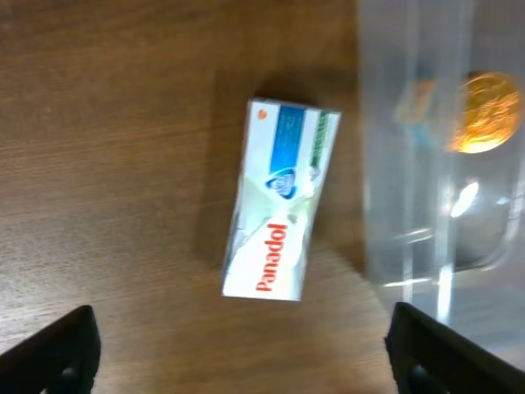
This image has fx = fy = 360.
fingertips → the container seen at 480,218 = 233 mm
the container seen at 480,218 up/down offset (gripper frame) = down: 53 mm
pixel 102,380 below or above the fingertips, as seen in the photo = below
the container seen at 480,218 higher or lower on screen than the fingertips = higher
